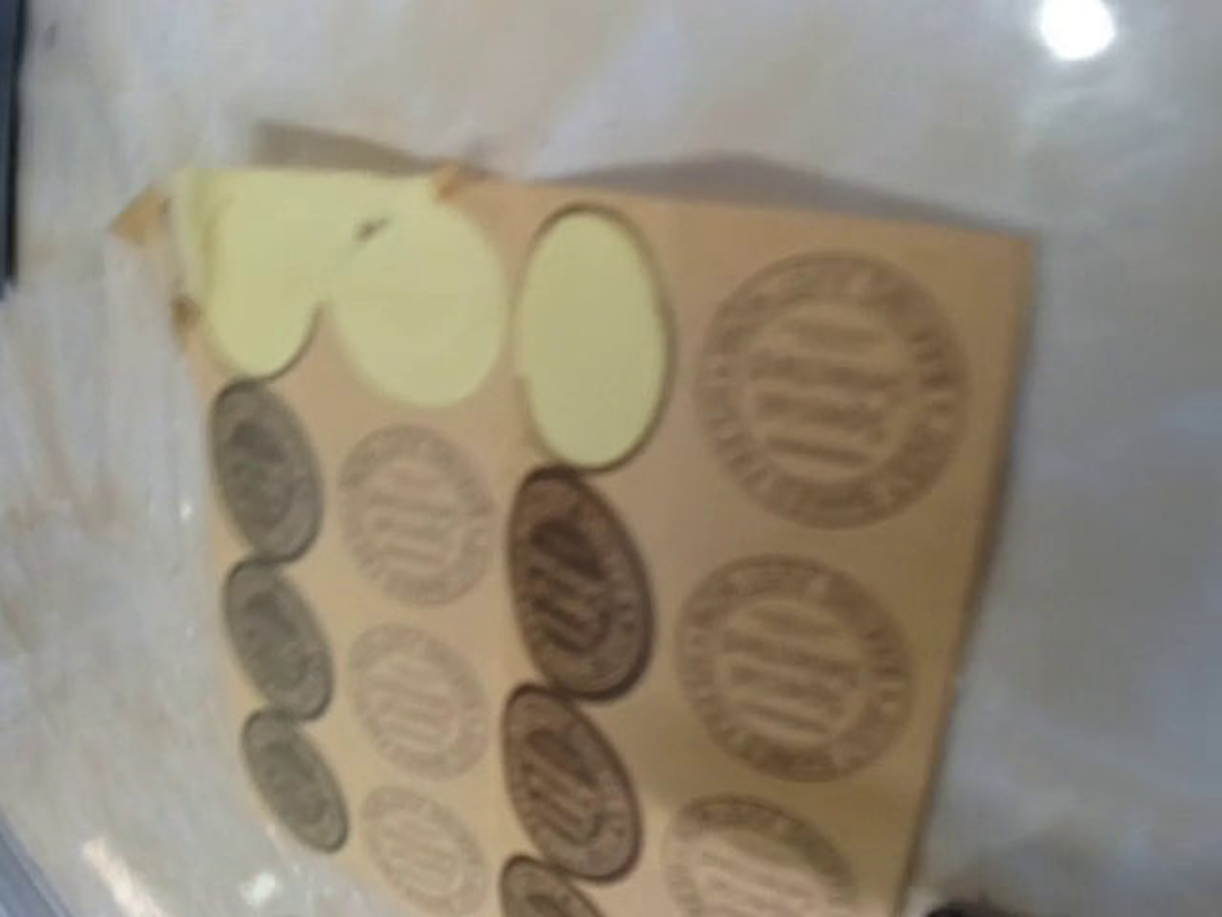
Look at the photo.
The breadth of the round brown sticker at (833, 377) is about 26 mm.
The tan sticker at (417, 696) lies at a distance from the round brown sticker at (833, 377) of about 82 mm.
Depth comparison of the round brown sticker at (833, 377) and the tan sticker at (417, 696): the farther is the tan sticker.
